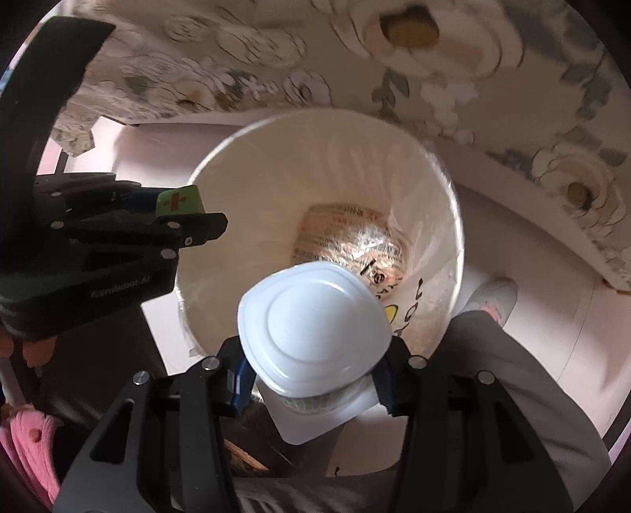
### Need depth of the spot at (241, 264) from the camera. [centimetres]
It's roughly 30.3 centimetres from the lens.

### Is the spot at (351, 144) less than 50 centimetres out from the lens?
yes

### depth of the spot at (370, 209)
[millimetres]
Its depth is about 385 millimetres.

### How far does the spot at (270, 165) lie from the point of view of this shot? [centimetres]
About 24.3 centimetres from the camera.

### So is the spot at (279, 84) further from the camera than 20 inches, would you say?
no

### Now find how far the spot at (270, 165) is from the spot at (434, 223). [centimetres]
Somewhere around 17.3 centimetres.

